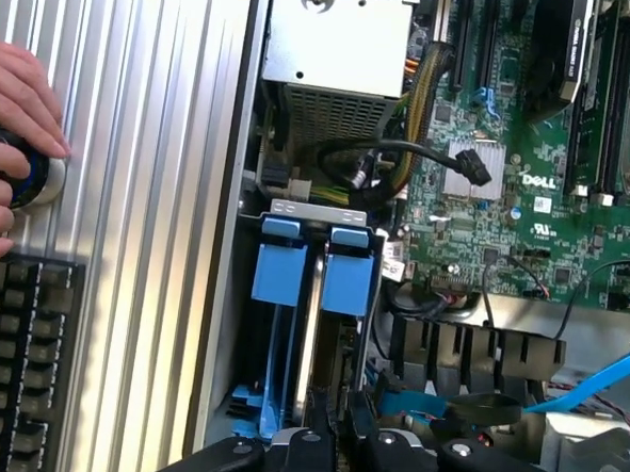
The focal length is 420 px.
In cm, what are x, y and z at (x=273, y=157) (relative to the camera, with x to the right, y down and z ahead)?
(-2.2, -4.2, 22.4)

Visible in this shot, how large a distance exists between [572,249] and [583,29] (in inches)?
6.32

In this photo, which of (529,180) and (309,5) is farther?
(529,180)

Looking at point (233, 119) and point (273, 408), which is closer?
point (233, 119)

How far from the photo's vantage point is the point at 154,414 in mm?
348

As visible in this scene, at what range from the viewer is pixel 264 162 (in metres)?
0.21

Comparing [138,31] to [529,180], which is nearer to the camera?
[529,180]

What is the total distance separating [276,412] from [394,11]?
20.1 cm

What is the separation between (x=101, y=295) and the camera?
351 millimetres

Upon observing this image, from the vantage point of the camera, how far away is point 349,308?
19.3cm

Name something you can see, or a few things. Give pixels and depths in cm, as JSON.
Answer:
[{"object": "disk", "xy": [308, 346], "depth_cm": 19.8}, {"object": "keyboard", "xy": [18, 378], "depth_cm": 31.4}, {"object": "round knob", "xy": [31, 178], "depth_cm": 32.5}, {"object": "green board", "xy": [519, 197], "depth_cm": 33.6}, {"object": "computer case", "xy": [237, 250], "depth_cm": 19.8}]

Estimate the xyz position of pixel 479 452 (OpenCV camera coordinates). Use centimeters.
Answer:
(3.7, 4.9, 9.4)

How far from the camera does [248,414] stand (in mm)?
228

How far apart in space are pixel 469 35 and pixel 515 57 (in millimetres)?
41

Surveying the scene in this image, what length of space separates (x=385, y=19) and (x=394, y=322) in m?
0.18

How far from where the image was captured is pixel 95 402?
34.6 centimetres

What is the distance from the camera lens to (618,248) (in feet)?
1.10

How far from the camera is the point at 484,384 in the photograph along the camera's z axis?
0.829 ft
